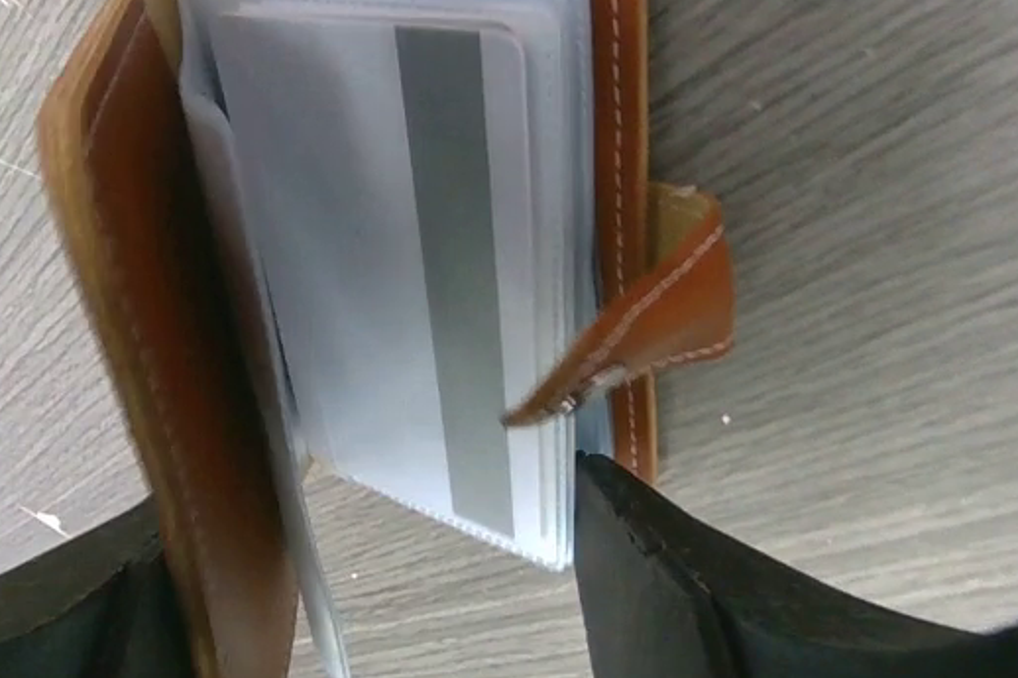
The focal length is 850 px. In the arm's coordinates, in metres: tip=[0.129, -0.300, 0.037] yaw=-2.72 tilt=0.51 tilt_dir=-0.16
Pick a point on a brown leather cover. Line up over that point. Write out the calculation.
Brown leather cover: at (128, 207)
Spot straight below the gripper: (412, 466)
Offset right in the image: about -0.015 m
Offset up in the image: about 0.062 m
Image right, in the arm's axes = (cos(yaw), sin(yaw)) = (cos(-2.72), sin(-2.72)) = (-0.912, -0.409)
Image up, in the arm's axes = (-sin(yaw), cos(yaw)) = (0.409, -0.912)
Move = offset right * image right + offset up * image up = -0.015 * (-0.912, -0.409) + 0.062 * (0.409, -0.912) = (0.039, -0.050) m
Target = tip + move = (0.129, -0.300) + (0.039, -0.050) = (0.168, -0.350) m
Distance to move = sqrt(0.039^2 + (-0.050)^2) = 0.063 m
Lined up already (within 0.02 m)? 0.063 >= 0.02, so no
